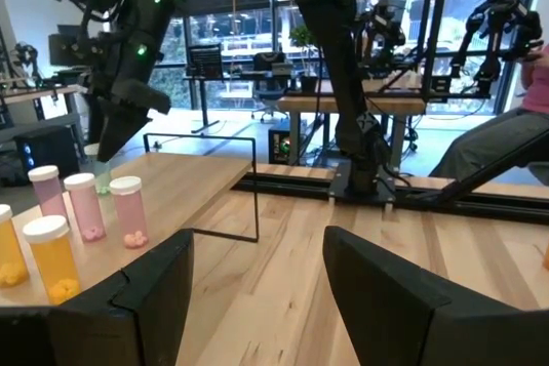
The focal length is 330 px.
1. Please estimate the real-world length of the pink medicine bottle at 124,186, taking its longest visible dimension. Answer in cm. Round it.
6cm.
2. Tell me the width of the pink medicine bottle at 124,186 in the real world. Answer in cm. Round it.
2cm.
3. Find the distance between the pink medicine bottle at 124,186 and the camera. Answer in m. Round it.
0.28m.
